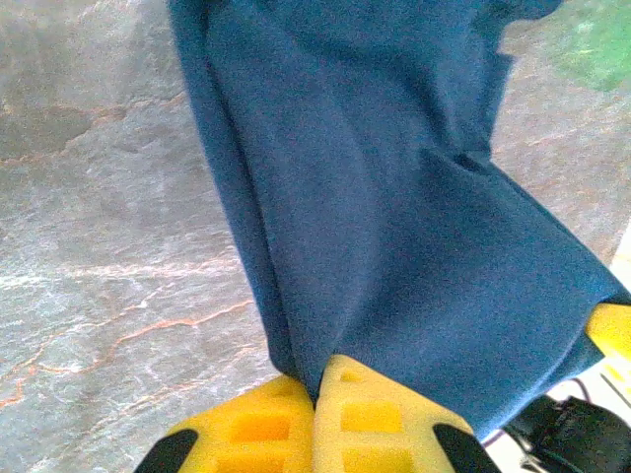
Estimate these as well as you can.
The Euclidean distance from the spot at pixel x=518, y=157 to the dark navy cloth t-shirt at pixel x=394, y=227 measures 17.7 centimeters.
In camera coordinates, the dark navy cloth t-shirt at pixel x=394, y=227 has a depth of 22.6 centimeters.
Measured from the camera, the spot at pixel x=138, y=187 is 16.5 centimeters away.
Looking through the camera, the spot at pixel x=563, y=133 is about 36.3 centimeters away.
Looking at the spot at pixel x=518, y=157 and the spot at pixel x=356, y=47, the one further back is the spot at pixel x=518, y=157.
The range from the camera to the spot at pixel x=357, y=200 is 21.5 centimeters.
The vector from the spot at pixel x=106, y=114 to the spot at pixel x=41, y=144 has a length of 2.5 centimeters.
